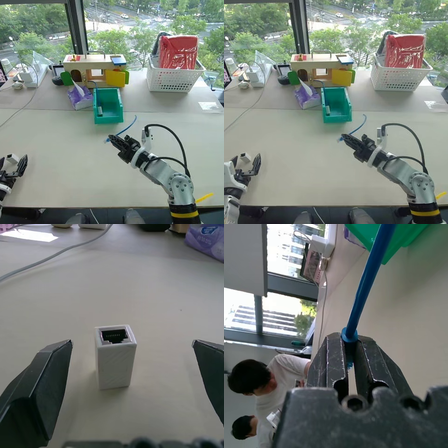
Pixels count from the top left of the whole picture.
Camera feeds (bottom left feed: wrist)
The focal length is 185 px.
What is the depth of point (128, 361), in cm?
10.6
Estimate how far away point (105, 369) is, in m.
0.107
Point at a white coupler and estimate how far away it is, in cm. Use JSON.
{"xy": [115, 357], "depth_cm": 10.3}
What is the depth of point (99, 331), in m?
0.108
